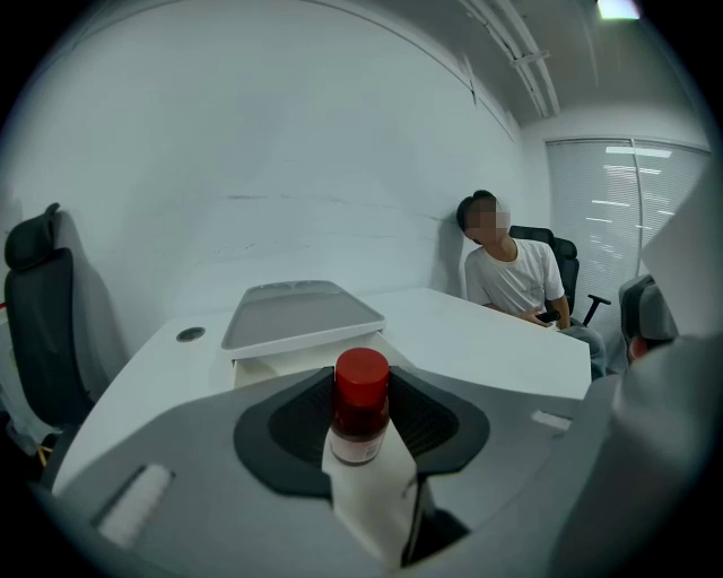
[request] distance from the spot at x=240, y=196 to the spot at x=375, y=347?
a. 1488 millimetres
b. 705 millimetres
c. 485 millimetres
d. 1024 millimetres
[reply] c
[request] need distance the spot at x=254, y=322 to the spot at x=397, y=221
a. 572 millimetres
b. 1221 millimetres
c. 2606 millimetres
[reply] a
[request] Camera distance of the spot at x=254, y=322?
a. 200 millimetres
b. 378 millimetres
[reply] a
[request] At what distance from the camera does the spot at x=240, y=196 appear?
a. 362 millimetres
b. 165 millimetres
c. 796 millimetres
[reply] a
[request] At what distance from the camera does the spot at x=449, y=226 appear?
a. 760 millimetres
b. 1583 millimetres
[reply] a
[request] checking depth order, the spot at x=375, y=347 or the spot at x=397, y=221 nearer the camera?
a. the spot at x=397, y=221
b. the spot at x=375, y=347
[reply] b
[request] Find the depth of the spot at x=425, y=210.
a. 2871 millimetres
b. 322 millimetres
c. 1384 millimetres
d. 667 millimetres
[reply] d
